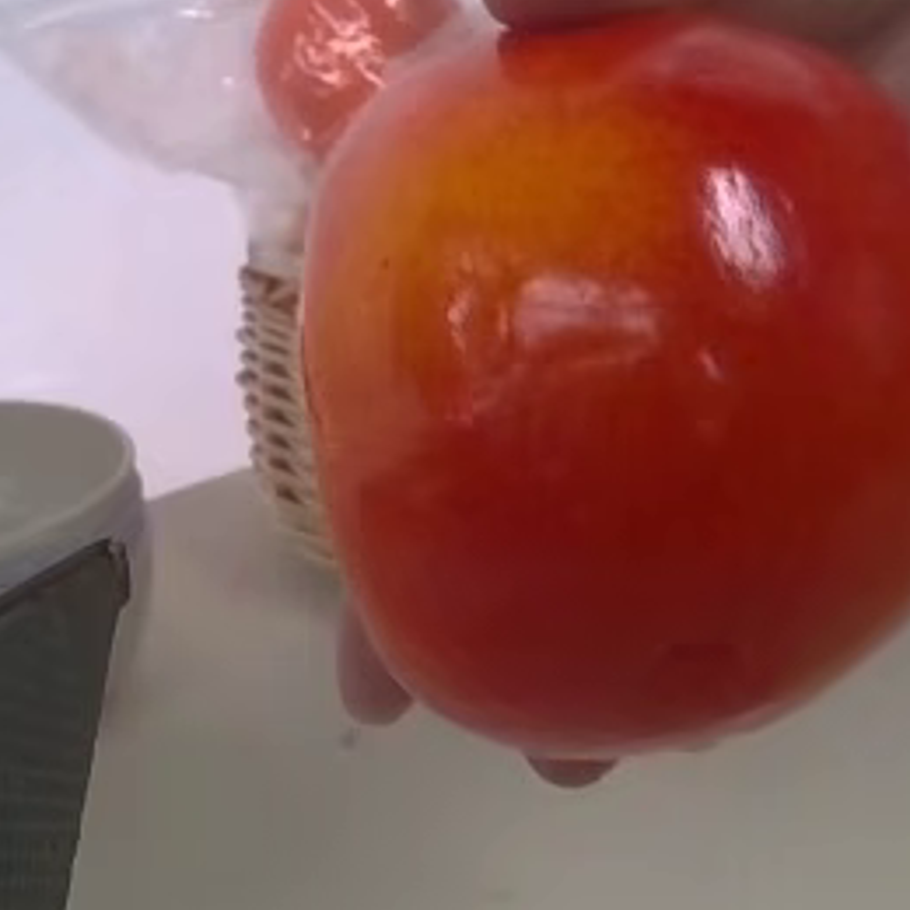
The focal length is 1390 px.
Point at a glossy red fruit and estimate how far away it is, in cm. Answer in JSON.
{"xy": [642, 379], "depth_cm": 10.2}
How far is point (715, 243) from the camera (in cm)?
10.3
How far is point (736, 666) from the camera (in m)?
0.110
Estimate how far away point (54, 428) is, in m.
0.454
